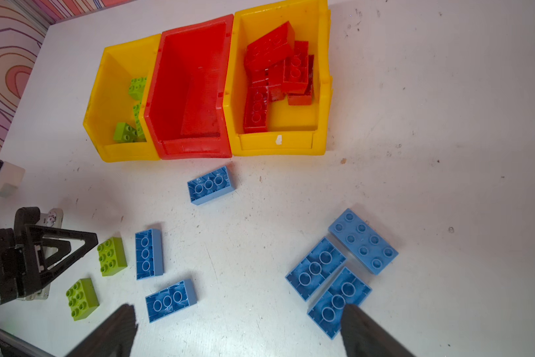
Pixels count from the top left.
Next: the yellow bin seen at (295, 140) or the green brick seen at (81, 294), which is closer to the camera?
the yellow bin
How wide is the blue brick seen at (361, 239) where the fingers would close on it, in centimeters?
3.3cm
